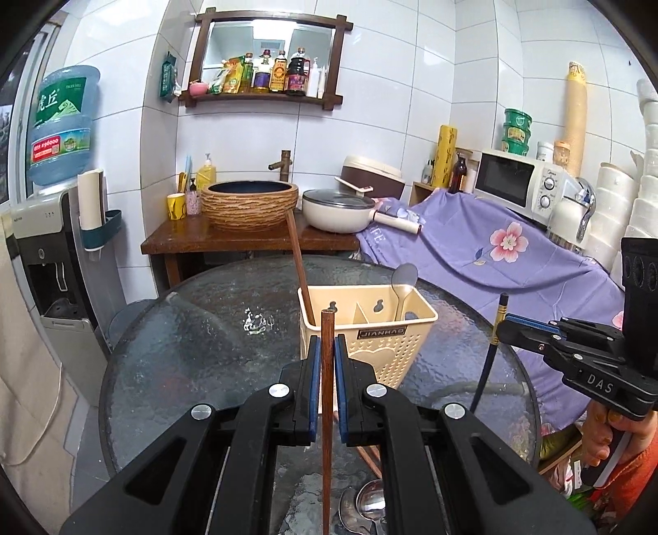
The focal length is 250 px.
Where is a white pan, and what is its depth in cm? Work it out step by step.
Pixel: (341, 210)
Edge pixels: (301, 205), (420, 226)
Apparent size = sqrt((420 - 301)^2 + (226 - 205)^2) = 121 px
True size ≈ 44.1 cm
Distance from the camera = focal length * true size / apparent size = 250 * 44.1 / 121 = 91.1 cm
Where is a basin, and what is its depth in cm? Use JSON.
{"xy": [251, 204], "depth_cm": 77.9}
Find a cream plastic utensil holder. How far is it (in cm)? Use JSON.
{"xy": [370, 325], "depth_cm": 23.2}
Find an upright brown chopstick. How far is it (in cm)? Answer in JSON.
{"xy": [328, 412], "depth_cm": 12.3}
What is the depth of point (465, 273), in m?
0.805
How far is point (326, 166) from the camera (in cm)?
119.4
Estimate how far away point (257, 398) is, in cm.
7.4
